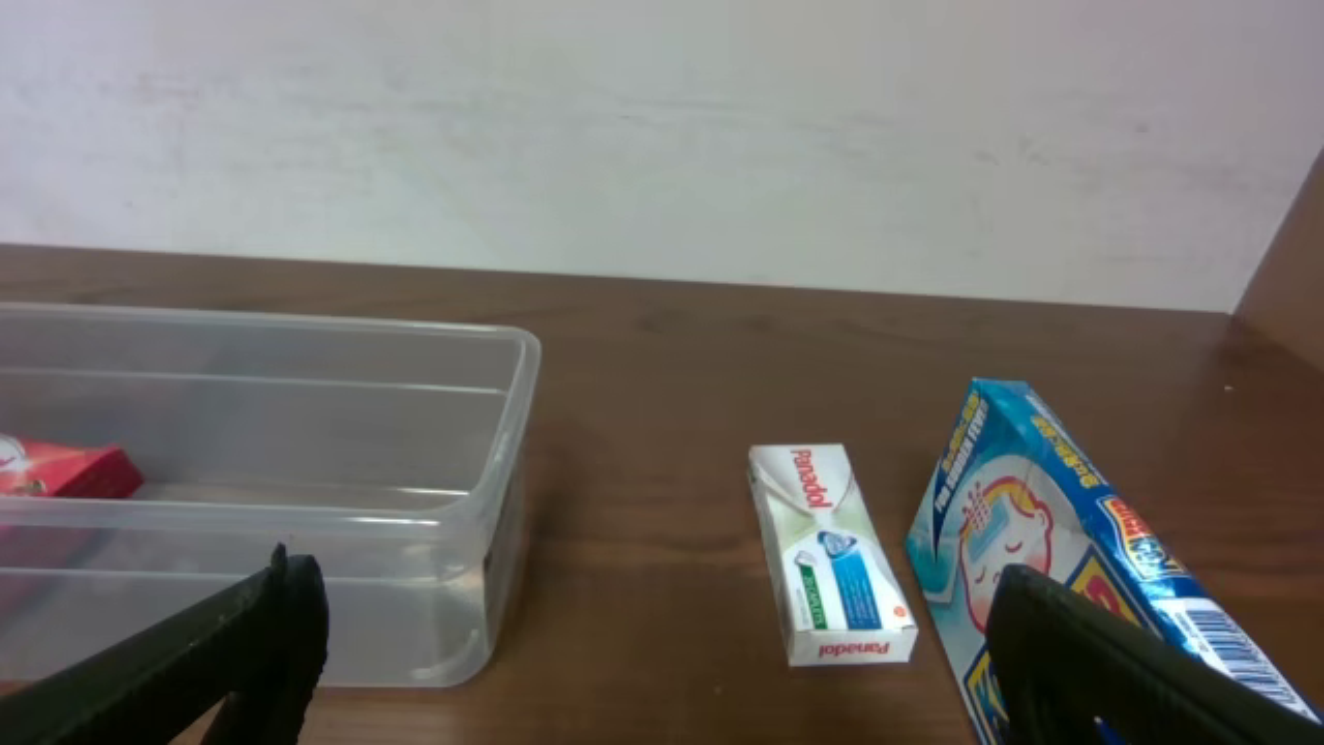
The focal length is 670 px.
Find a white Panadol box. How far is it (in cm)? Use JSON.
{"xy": [849, 621], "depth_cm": 27.0}
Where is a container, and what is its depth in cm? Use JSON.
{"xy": [319, 433], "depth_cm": 33.8}
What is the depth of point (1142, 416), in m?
0.462
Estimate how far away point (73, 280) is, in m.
0.548
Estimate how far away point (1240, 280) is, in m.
0.611
